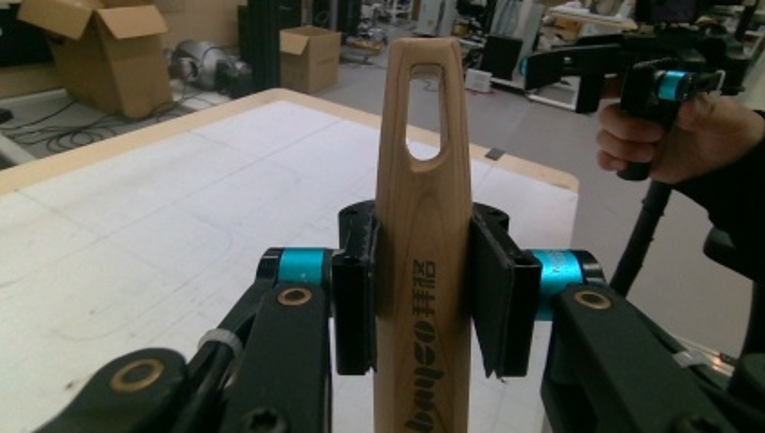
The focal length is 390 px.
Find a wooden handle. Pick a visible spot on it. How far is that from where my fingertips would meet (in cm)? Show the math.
Where the fingertips would meet: pixel (416, 242), depth ≈ 11.4 cm
Wooden handle: pixel (423, 204), depth ≈ 7.9 cm
Ahead = object depth − fingertip depth = 7.9 − 11.4 = -3.5 cm
Right of the fingertips ≈ -0.2 cm
Down from the fingertips ≈ -1.0 cm
Total distance = √(ahead² + right² + down²) = √((-3.5)² + (-0.2)² + (-1.0)²) = 3.6 cm
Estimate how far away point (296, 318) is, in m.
0.06
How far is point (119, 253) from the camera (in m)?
0.33
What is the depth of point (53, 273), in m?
0.30
